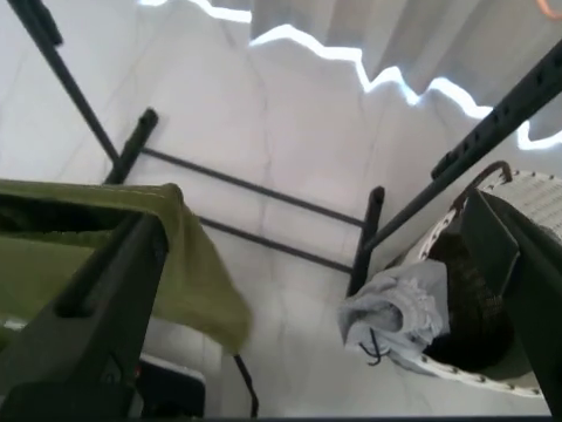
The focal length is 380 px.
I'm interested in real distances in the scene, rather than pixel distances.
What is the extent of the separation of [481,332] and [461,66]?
2.664ft

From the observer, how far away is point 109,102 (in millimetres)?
1149

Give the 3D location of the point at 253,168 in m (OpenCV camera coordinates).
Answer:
(-0.080, -0.126, 1.119)

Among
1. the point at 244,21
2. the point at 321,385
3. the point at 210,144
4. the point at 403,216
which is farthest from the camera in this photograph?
the point at 244,21

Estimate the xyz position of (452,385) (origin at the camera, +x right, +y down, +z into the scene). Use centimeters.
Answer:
(44.0, 44.6, 95.0)

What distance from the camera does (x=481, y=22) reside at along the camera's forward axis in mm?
1026

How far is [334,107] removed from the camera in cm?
122.8

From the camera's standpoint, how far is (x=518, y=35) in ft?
3.347

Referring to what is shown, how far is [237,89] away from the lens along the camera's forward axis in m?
1.215

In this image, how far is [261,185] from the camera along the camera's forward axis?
1100 millimetres

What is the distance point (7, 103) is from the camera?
1.112m

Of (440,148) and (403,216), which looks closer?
(403,216)

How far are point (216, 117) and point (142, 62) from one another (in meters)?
0.309

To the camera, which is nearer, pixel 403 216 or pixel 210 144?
pixel 403 216

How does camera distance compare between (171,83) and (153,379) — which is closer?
(153,379)

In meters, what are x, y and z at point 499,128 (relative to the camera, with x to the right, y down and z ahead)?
(0.280, -0.106, 0.473)

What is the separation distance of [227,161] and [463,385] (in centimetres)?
87.7

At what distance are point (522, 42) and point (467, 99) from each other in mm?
251

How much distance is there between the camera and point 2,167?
1040mm

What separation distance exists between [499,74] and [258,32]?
0.786 m

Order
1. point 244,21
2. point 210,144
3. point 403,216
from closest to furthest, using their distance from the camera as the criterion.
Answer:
point 403,216, point 210,144, point 244,21

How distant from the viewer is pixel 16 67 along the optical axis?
1.160 m

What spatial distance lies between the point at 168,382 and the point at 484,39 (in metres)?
1.189
